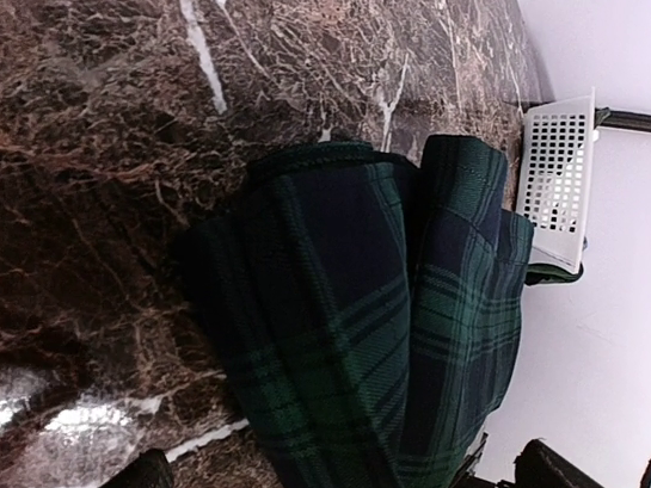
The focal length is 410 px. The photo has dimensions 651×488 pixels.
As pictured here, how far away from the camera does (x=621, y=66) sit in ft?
1.838

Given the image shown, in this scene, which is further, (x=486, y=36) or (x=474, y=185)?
(x=486, y=36)

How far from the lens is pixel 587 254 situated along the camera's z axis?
735mm

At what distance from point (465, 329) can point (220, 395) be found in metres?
0.111

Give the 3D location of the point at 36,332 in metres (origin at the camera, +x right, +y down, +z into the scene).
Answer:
(-0.077, 0.023, 0.089)

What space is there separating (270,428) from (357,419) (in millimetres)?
31

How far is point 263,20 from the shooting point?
13.6 centimetres

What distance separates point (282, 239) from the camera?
4.48 inches

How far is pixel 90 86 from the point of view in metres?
0.092

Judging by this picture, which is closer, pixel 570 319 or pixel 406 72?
pixel 406 72

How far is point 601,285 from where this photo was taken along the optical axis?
0.706 metres

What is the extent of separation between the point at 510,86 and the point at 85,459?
1.752 ft

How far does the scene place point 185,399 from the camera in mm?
134

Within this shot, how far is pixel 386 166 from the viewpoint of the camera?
153mm

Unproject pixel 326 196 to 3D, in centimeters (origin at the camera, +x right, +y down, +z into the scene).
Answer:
(0.0, -1.4, 12.2)

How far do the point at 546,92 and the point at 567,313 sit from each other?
18.48 inches

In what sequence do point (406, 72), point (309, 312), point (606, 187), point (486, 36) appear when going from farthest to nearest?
point (606, 187) → point (486, 36) → point (406, 72) → point (309, 312)

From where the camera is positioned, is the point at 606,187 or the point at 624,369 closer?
the point at 624,369

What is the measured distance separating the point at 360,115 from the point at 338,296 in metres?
0.113

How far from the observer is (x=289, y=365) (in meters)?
0.119

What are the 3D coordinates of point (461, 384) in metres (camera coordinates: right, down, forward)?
(0.062, 0.064, 0.173)

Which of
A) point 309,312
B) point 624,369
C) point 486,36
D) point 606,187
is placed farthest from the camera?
point 606,187

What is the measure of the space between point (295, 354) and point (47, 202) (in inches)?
3.23
